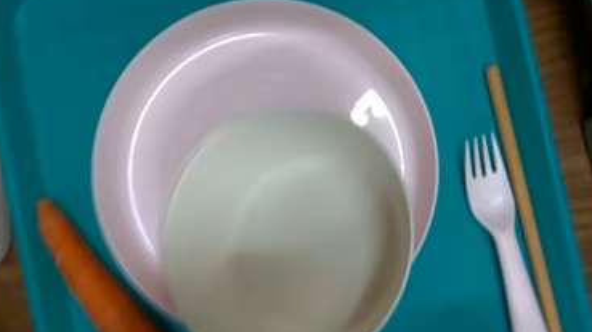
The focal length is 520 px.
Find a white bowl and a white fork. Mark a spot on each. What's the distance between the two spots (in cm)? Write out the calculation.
White bowl: at (289, 228), depth: about 27.5 cm
White fork: at (490, 191), depth: about 29.8 cm
Difference in the image plane: about 11.5 cm
Depth difference = 29.8 - 27.5 = 2.3 cm
Straight-line distance = sqrt(difference in the image plane^2 + depth difference^2) = sqrt(11.5^2 + 2.3^2) = 11.7 cm
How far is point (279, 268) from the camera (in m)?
0.270
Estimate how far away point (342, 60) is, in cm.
28.1
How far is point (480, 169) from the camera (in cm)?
29.9
